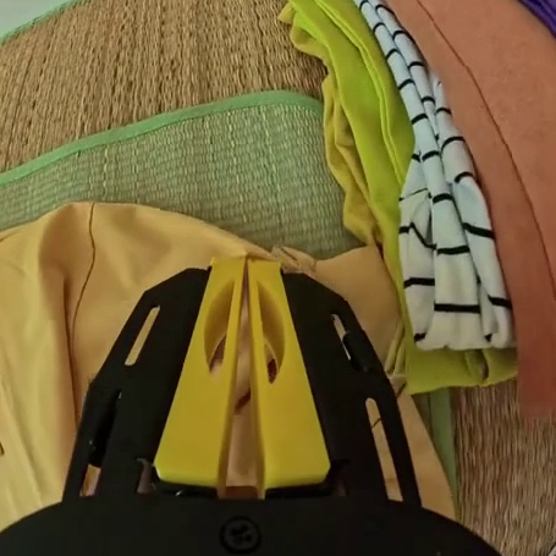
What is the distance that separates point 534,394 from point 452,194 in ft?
0.23

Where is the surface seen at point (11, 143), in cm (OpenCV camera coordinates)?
(-23.2, -11.9, 23.0)

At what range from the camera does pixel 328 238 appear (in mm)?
178

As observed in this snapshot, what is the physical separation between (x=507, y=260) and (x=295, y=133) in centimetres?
14.2

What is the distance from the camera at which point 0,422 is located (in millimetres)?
180

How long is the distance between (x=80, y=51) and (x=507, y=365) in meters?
0.38

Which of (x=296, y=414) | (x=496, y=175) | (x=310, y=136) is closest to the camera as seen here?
(x=296, y=414)

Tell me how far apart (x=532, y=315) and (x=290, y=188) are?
0.14 m

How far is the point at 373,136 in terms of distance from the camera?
145mm

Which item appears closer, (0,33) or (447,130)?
(447,130)

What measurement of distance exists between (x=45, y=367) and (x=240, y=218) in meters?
0.15

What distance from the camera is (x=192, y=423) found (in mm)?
66

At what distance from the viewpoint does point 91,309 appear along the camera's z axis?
0.18 metres

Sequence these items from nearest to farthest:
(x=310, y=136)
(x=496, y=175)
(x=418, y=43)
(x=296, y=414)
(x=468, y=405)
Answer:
(x=296, y=414), (x=496, y=175), (x=418, y=43), (x=468, y=405), (x=310, y=136)

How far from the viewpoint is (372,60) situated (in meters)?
0.14

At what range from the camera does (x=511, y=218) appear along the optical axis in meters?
0.09

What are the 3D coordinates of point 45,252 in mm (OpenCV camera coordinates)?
(-141, -15, 178)

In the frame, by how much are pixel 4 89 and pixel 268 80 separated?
278 millimetres

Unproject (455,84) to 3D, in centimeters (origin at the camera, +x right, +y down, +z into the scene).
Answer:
(6.3, -6.6, 10.1)

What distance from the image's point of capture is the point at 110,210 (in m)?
0.18

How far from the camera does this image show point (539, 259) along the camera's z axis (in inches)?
3.14
